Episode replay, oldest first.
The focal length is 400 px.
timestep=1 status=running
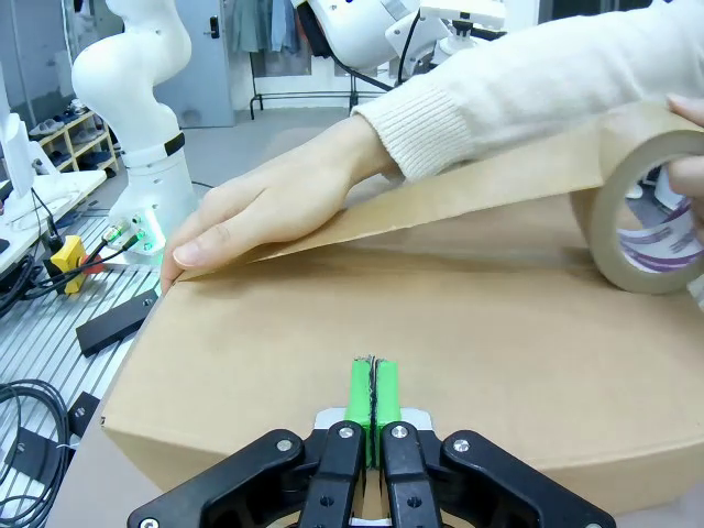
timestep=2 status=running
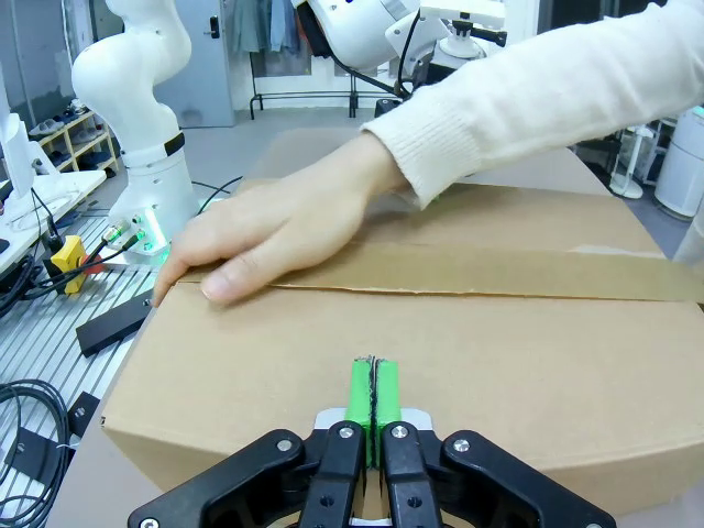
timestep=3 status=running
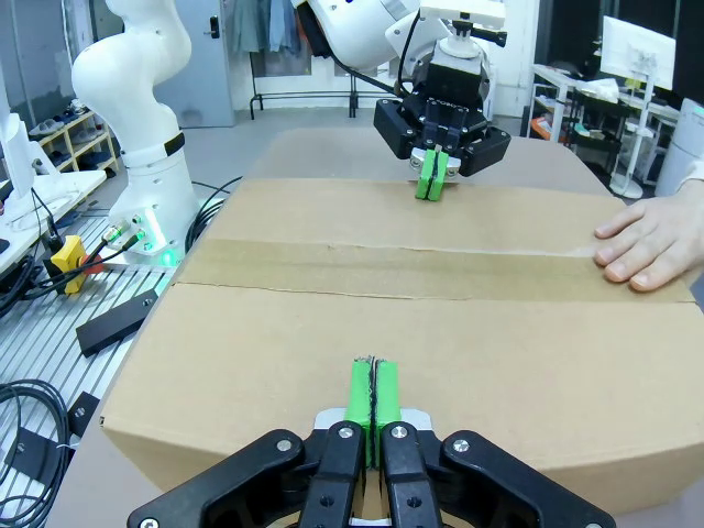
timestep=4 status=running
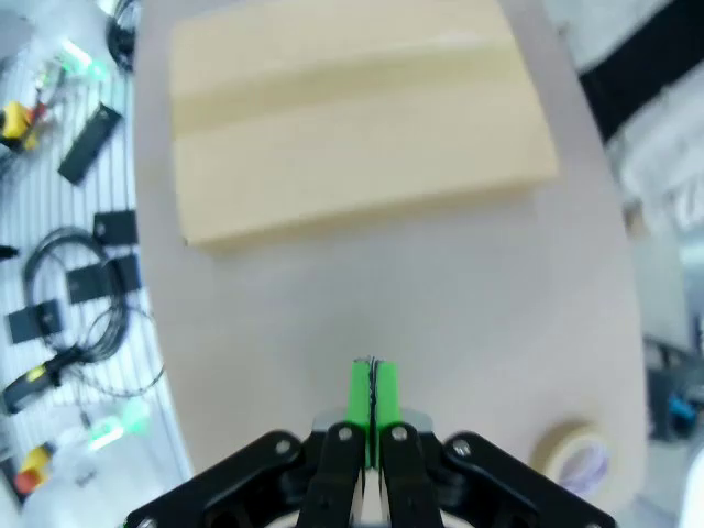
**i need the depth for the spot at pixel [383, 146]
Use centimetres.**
33 centimeters.

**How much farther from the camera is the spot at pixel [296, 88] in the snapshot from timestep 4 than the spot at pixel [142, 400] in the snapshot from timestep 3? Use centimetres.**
18 centimeters.

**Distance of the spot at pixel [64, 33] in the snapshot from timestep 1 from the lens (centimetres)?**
248 centimeters.

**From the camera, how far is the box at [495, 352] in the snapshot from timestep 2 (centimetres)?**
17 centimeters.

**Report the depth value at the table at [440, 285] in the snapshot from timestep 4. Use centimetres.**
43 centimeters.

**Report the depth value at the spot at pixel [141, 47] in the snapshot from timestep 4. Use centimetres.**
44 centimeters.

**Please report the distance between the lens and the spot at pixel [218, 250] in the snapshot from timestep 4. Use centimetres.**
40 centimeters.

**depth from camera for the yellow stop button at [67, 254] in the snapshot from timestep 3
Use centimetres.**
57 centimeters.

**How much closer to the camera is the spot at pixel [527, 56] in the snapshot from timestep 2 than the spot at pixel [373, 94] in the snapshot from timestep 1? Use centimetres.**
347 centimeters.

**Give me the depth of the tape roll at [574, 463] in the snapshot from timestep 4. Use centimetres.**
39 centimeters.

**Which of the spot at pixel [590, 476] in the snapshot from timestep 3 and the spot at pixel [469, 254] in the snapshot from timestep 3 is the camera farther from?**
The spot at pixel [469, 254] in the snapshot from timestep 3.

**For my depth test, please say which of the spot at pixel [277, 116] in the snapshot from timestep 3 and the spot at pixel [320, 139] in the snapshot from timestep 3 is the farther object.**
The spot at pixel [277, 116] in the snapshot from timestep 3.

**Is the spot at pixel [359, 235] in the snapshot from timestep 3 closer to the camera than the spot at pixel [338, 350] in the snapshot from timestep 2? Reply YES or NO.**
NO.

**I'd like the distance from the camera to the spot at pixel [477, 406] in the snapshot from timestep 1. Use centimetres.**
15 centimeters.

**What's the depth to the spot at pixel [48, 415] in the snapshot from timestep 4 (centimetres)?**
54 centimeters.

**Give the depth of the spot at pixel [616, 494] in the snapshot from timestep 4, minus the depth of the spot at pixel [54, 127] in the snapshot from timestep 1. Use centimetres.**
-178 centimeters.

